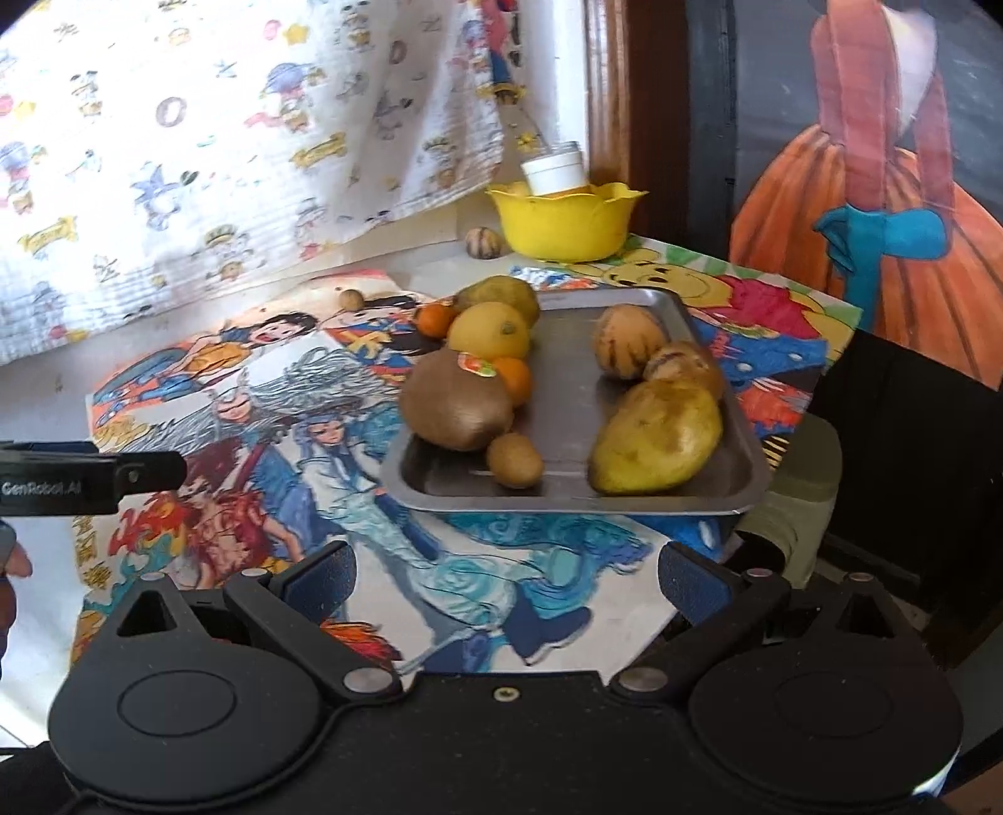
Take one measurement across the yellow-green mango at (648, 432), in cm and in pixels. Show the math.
True size ≈ 5.0 cm
Edge pixels: (616, 410), (702, 469)
Size in pixels = √((702 - 616)² + (469 - 410)²) = 104 px
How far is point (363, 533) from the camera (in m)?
0.220
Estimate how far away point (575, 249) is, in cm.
56.4
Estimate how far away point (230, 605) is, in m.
0.073
